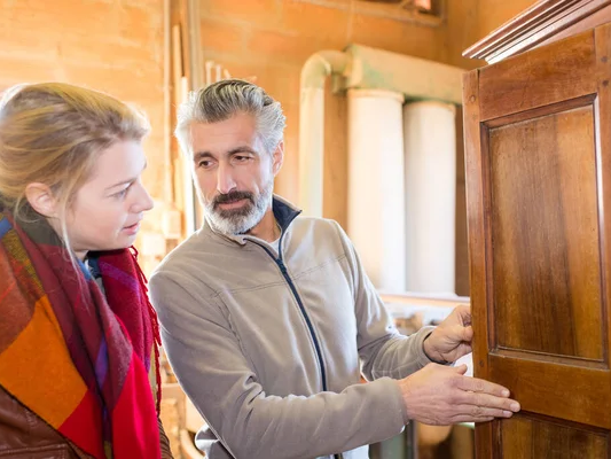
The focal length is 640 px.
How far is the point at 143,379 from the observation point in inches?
45.2

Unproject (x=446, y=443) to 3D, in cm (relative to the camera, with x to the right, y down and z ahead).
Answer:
(51, 77, 229)

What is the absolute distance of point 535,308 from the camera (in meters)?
1.17

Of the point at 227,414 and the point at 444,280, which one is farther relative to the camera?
the point at 444,280

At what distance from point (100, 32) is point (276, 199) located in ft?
5.38

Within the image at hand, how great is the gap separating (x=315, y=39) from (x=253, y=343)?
86.6 inches

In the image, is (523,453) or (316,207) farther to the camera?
(316,207)

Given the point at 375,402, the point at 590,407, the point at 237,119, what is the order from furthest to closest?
1. the point at 237,119
2. the point at 375,402
3. the point at 590,407

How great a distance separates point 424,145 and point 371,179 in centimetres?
36

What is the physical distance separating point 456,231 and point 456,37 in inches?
41.0

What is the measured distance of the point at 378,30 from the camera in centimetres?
334

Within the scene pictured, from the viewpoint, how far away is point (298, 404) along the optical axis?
4.15 ft

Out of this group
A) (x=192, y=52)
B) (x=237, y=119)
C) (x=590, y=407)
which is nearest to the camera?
(x=590, y=407)

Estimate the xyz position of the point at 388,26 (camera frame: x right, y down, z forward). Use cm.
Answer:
(44, -107, 336)

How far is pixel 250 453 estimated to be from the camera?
1.28 m

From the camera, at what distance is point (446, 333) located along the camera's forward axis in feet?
4.77

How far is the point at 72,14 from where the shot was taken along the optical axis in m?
2.76

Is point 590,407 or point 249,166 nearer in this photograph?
point 590,407

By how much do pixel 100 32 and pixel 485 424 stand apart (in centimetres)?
236

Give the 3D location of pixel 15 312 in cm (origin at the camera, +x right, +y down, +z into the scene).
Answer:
(-46, 13, 101)

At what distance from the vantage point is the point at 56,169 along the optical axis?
1.08m

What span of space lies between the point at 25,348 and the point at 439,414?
76 cm

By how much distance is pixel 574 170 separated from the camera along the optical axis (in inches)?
43.2
